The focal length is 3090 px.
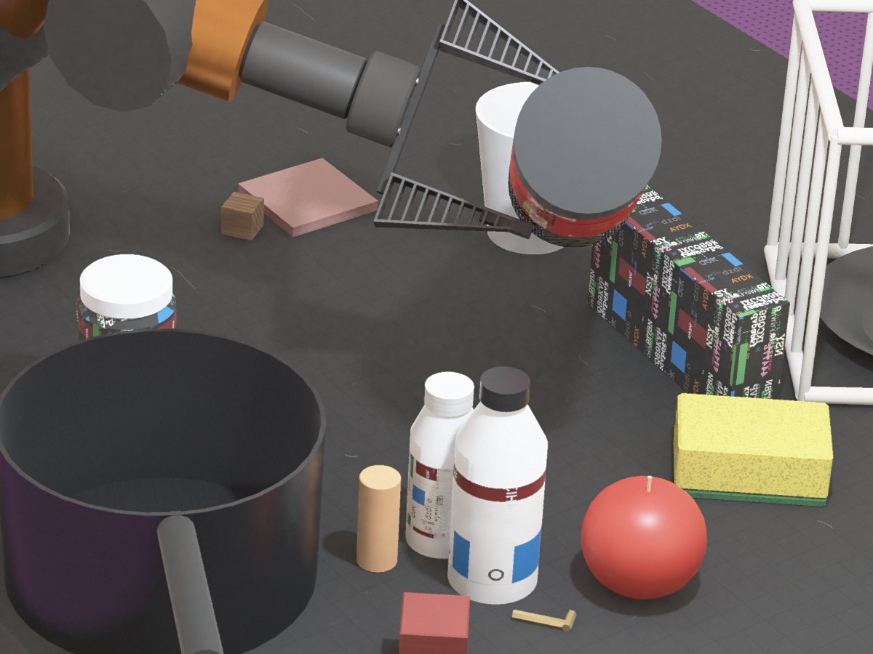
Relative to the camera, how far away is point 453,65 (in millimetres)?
2507

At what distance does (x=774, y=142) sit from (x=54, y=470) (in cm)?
72.8

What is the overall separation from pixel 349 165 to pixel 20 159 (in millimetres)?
285

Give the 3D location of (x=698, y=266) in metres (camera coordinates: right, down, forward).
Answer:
(0.177, -0.041, 2.083)

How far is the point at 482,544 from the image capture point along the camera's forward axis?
6.181 feet

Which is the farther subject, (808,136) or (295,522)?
(808,136)

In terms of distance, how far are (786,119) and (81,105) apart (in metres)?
0.573

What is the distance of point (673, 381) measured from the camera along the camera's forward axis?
2127 mm

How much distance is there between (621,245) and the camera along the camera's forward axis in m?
2.144

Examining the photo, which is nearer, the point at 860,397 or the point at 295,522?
the point at 295,522

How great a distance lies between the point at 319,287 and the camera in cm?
221.1

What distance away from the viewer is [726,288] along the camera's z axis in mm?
2060

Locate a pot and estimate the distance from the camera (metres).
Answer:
[160,456], 1.990 metres

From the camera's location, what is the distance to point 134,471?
199.2 centimetres

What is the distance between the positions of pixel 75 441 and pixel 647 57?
0.760m

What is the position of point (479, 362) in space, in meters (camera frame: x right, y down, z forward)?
(0.030, 0.025, 2.136)

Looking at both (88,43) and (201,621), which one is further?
(88,43)

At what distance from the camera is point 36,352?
6.968ft
